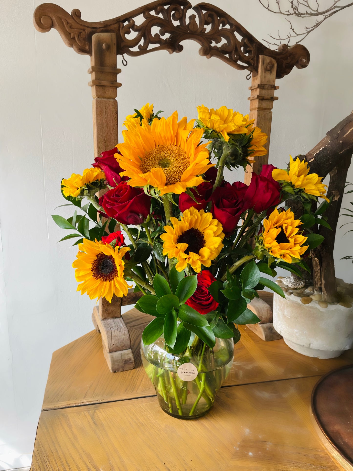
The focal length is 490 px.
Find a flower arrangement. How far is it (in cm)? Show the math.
Location: (189, 235)
Endpoints: (179, 414), (201, 106)
Size in pixels = √((201 − 179)² + (414 − 106)²) = 309 px
Actual size ≈ 49.8 cm
Distance = focal length × actual size ÷ size in pixels = 490 × 49.8 ÷ 309 = 79.0 cm
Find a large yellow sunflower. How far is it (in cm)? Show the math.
Location: (165, 154)
Endpoints: (118, 155), (208, 157)
Size in pixels = √((208 − 118)² + (157 − 155)²) = 90 px
Actual size ≈ 13.3 cm
Distance = focal length × actual size ÷ size in pixels = 490 × 13.3 ÷ 90 = 72.4 cm
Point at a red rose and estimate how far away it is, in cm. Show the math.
Location: (229, 205)
Endpoints: (225, 234), (235, 181)
Size in pixels = √((235 − 225)² + (234 − 181)²) = 54 px
Actual size ≈ 8.4 cm
Distance = focal length × actual size ÷ size in pixels = 490 × 8.4 ÷ 54 = 76.2 cm
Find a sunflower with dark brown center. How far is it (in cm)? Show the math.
Location: (193, 239)
Endpoints: (168, 257), (219, 221)
Size in pixels = √((219 − 168)² + (257 − 221)²) = 62 px
Actual size ≈ 9.4 cm
Distance = focal length × actual size ÷ size in pixels = 490 × 9.4 ÷ 62 = 74.3 cm
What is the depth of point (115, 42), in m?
1.083
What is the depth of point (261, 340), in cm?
128.6
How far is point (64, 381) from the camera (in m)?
1.103
